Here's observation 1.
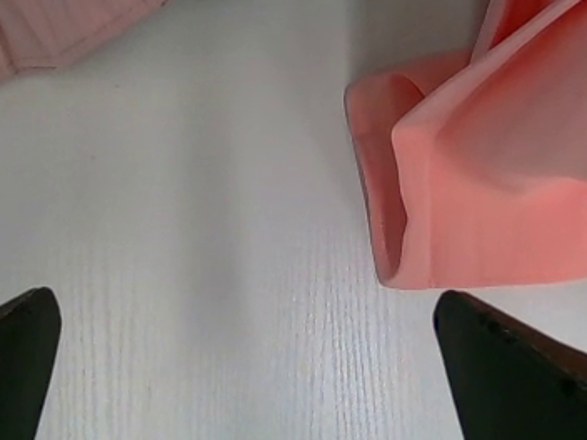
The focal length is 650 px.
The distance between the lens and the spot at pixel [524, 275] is 34.5 cm.
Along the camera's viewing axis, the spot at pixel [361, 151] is 34.5 cm out.
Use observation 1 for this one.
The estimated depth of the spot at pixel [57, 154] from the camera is 33.0 cm.
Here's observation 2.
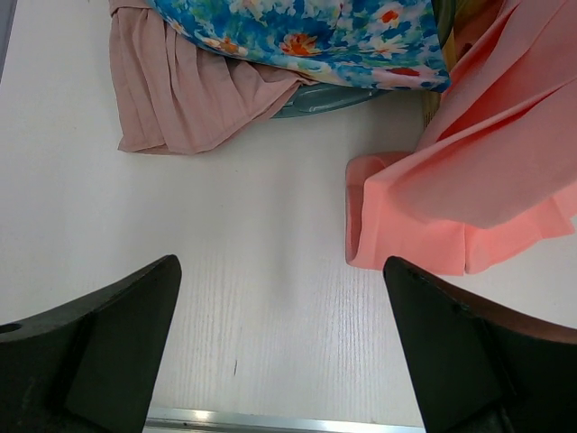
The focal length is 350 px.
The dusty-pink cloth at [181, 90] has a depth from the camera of 27.8 cm.
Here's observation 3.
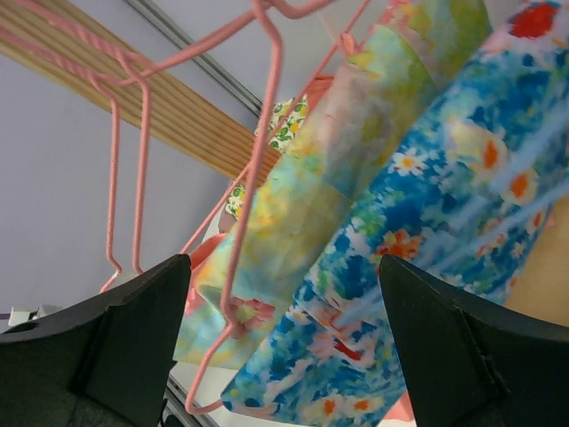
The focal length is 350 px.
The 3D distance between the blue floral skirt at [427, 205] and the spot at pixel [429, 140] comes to 3.7 cm.
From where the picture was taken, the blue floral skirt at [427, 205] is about 19.9 cm away.
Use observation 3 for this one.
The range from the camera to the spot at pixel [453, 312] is 8.5 cm.
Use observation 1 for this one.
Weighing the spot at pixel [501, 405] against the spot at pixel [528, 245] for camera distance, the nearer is the spot at pixel [501, 405].
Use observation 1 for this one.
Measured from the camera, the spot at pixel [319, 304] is 34.1 cm away.
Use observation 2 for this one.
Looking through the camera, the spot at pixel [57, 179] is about 36.1 cm away.
